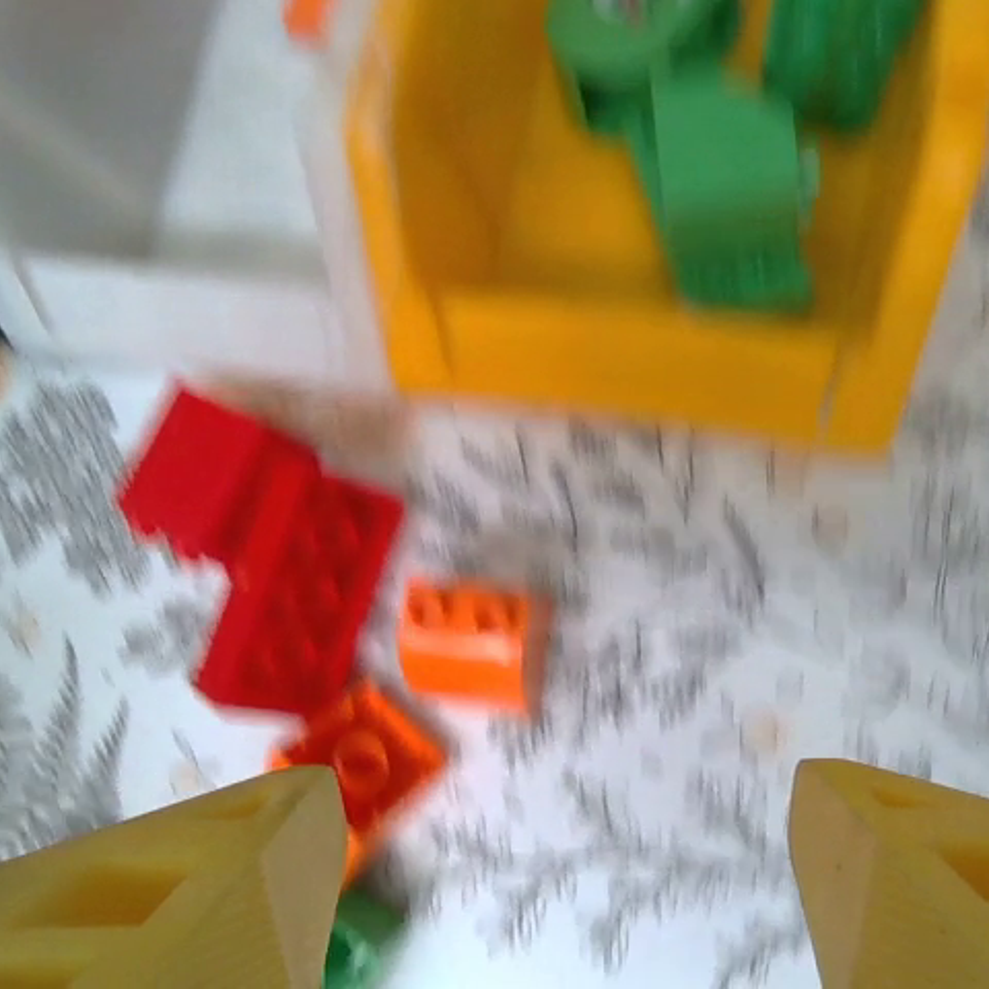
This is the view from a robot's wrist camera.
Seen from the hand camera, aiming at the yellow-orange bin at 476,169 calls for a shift up.
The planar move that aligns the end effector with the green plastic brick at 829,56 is 65 mm to the right and 86 mm up.
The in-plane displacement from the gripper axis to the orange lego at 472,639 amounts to 20 mm to the left and 39 mm down.
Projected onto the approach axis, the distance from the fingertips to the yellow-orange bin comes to 154 mm.
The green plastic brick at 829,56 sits 191 mm from the camera.
